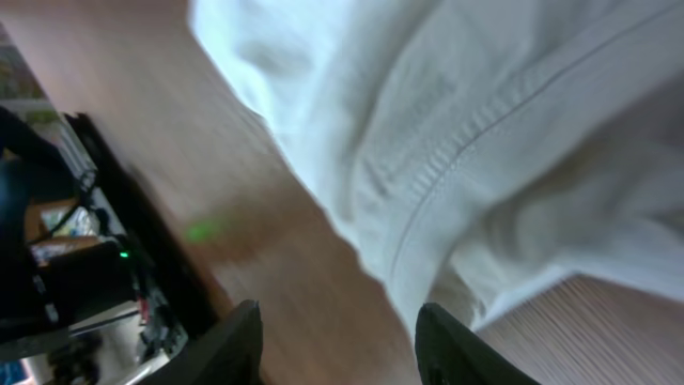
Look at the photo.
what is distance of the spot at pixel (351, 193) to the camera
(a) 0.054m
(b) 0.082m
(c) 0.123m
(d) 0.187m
(d)
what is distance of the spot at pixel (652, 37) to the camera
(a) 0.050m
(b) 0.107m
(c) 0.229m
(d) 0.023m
(b)
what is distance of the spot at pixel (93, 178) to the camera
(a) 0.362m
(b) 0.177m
(a)
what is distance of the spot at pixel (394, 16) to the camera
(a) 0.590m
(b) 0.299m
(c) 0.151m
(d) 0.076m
(c)
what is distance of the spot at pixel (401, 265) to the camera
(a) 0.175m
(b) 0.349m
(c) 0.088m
(a)
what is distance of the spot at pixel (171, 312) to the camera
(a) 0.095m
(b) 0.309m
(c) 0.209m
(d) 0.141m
(b)
